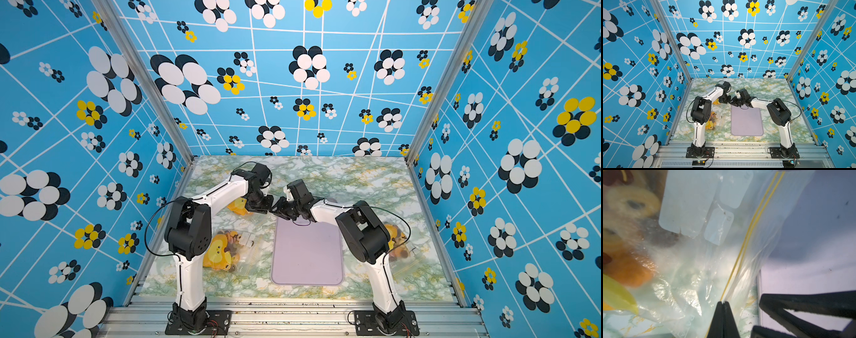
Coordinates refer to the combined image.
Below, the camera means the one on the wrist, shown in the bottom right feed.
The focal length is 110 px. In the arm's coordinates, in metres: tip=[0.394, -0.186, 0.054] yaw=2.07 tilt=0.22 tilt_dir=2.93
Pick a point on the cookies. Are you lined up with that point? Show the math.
Cookies: at (631, 201)
Going straight down, the gripper lands at: (715, 277)
Gap right in the image ≈ -0.072 m
Gap up in the image ≈ 0.081 m
Image right, in the arm's axes = (cos(yaw), sin(yaw)) = (cos(2.07), sin(2.07)) = (-0.479, 0.878)
Image up, in the arm's axes = (-sin(yaw), cos(yaw)) = (-0.878, -0.479)
Move = gap right × image right + gap up × image up = -0.072 × (-0.479, 0.878) + 0.081 × (-0.878, -0.479) = (-0.037, -0.102) m
Goal = tip + move = (0.394, -0.186) + (-0.037, -0.102) = (0.357, -0.288) m
Distance to move = √((-0.037)² + (-0.102)²) = 0.109 m
Lined up (within 0.02 m)? 0.109 ≥ 0.02, so no
